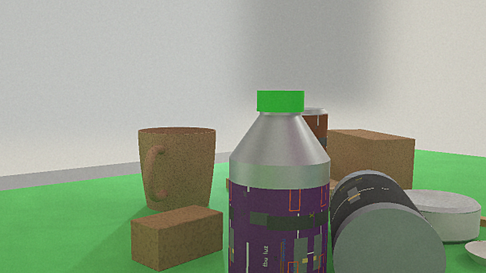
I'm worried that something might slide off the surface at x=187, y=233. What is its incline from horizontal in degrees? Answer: 90 degrees
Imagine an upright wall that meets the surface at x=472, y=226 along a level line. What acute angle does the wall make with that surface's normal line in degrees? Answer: 90 degrees
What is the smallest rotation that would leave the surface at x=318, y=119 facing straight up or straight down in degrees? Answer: 90 degrees
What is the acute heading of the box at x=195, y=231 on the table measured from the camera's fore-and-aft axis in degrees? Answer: 42 degrees
